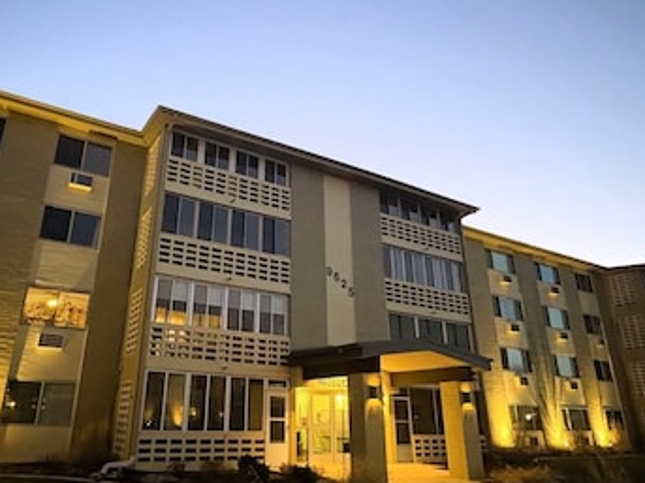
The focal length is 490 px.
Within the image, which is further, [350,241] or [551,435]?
[551,435]

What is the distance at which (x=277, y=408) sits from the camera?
18628 millimetres

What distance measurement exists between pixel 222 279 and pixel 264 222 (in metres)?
3.44

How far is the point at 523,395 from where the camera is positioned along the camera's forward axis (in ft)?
98.6

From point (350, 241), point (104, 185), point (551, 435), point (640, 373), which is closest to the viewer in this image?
point (104, 185)

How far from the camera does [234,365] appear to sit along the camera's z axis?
18.1m

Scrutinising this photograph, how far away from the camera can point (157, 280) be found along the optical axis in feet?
57.0

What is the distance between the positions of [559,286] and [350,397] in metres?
25.4

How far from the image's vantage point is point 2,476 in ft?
42.4

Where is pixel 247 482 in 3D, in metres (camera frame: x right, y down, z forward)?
(-2.41, 7.47, 14.96)

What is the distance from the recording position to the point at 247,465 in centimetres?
1632

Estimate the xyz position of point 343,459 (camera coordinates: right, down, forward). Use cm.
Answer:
(72, 905, 2049)

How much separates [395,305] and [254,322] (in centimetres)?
787

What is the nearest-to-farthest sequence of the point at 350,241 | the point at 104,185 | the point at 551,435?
1. the point at 104,185
2. the point at 350,241
3. the point at 551,435

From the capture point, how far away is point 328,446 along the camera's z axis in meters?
20.8

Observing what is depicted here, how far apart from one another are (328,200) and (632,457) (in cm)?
2368

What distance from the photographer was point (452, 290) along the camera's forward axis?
27.1 metres

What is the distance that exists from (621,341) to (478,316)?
49.3ft

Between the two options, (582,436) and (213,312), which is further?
(582,436)

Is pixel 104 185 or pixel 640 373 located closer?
pixel 104 185

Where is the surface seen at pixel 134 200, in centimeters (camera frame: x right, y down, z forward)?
(-813, -177, 1994)

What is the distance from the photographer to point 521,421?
29.2 meters

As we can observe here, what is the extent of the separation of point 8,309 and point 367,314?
14705 mm
